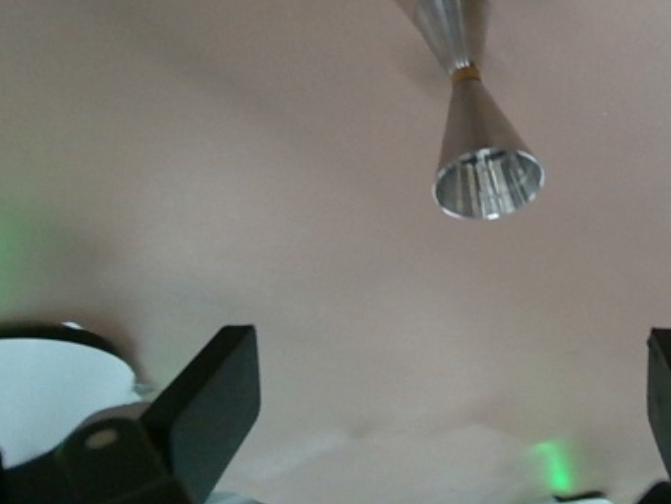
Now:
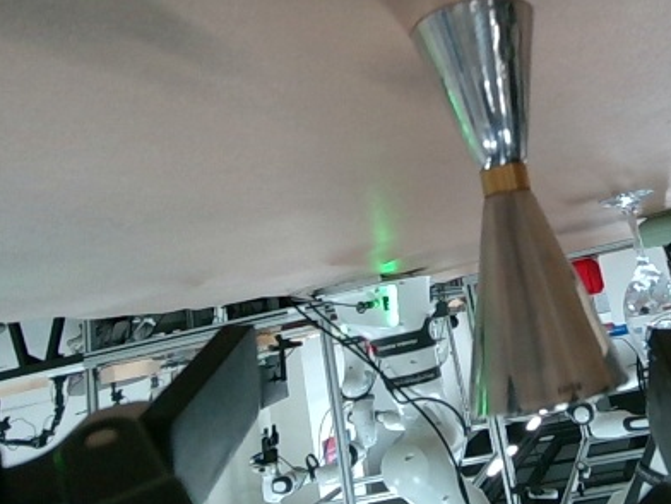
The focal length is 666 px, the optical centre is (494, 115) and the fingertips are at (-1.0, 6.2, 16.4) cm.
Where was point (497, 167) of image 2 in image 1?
[456, 71]
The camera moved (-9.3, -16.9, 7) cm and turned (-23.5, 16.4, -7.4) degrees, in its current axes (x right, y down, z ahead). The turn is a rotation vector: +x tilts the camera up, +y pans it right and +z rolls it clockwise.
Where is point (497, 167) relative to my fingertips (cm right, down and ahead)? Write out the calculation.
Same point in image 1: (456, 71)
Lens distortion: small
Corrected for the turn = (456, 71) rotated by (23.5, -16.4, 7.4) degrees = (263, -263)
Disparity in y = -263 - 167 = -430 px
Pixels from centre = -263 - 115 = -378 px
Depth = (focal length * move down - pixels from centre * move ahead) / disparity = (666 * (-16.9) - (-378) * 7) / (-430) = (-11255.4 - (-2646)) / (-430) = -8609.4 / (-430) = 20.0 cm
Right of the camera = (x - centre x) * depth / focal length = (497 - 494) * 20.0 / 666 = 0.1 cm
Down from the camera = (y - centre y) * depth / focal length = (167 - 115) * 20.0 / 666 = 1.6 cm
From the fingertips = (right, down, depth) - fingertips = (0.1, 1.6, 20.0) - (-1.0, 6.2, 16.4) = (1.1, -4.6, 3.6) cm
Is that point where the fingertips would close? no
